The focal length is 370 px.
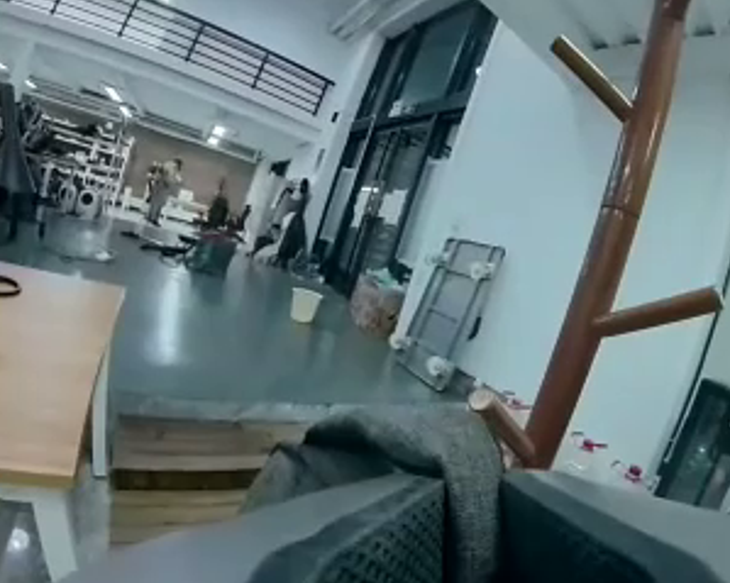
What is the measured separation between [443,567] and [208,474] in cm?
152.0

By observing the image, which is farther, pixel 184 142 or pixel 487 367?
pixel 184 142

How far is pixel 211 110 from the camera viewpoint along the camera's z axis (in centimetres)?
541.1

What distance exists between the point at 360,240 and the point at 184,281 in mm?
2037

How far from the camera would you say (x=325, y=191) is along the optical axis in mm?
5583

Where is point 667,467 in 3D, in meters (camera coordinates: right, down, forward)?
(1.026, 0.646, 0.932)

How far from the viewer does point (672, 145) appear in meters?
1.485

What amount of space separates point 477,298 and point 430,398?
0.766 m

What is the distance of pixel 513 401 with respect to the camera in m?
2.061

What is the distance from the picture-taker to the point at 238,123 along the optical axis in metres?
5.638

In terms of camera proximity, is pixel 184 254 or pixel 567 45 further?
pixel 184 254

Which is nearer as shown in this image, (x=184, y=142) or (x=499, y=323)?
(x=499, y=323)

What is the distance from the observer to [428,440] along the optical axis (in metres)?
0.099

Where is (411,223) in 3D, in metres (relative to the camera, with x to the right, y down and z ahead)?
(0.478, -0.735, 3.900)

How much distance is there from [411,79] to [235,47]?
108.96 inches

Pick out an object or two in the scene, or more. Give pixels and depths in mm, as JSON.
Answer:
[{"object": "coat rack", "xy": [631, 198], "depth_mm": 220}]

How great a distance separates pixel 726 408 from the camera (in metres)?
0.804

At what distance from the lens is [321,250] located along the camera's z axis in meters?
5.456
